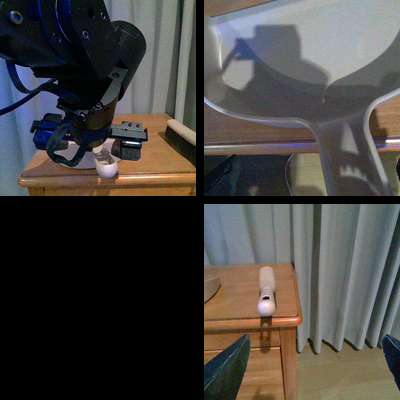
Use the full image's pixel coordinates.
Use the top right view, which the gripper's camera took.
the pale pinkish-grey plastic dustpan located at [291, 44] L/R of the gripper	Left
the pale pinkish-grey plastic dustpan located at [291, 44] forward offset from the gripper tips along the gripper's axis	14 cm
